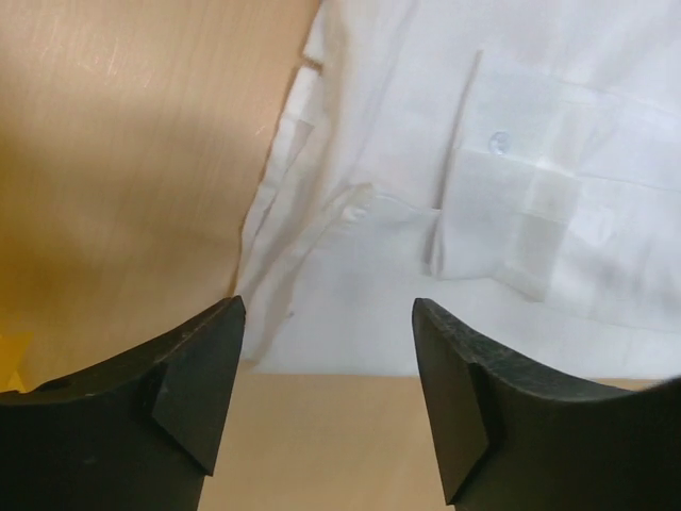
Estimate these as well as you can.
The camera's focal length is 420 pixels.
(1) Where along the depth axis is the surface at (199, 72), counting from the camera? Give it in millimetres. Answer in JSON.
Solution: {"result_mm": 162}
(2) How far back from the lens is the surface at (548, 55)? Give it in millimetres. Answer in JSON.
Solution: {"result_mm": 238}
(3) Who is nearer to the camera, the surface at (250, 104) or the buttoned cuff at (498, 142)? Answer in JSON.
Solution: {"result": "surface at (250, 104)"}
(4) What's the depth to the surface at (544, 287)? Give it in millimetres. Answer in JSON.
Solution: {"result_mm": 288}
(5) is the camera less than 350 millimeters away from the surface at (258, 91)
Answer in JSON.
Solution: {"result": true}
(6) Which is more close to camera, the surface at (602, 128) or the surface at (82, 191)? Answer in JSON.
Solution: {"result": "surface at (82, 191)"}
